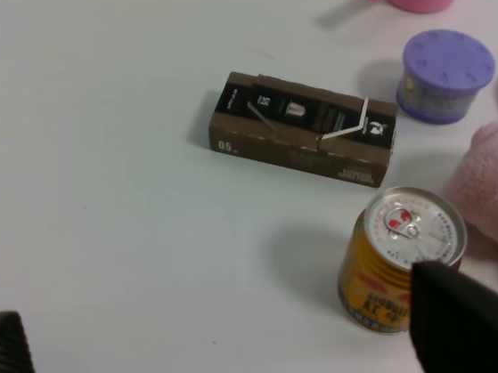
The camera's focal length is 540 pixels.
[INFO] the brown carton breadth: 3.0 inches.
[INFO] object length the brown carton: 6.0 inches.
